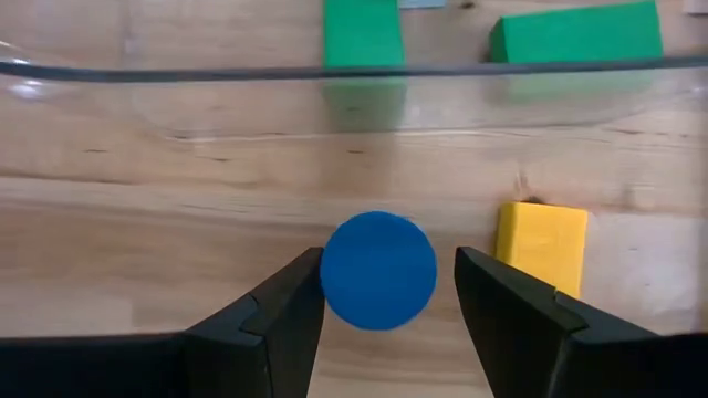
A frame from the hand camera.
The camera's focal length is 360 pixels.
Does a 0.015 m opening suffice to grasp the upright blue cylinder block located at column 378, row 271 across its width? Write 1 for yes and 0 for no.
0
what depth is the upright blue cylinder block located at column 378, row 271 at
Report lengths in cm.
about 9.2 cm
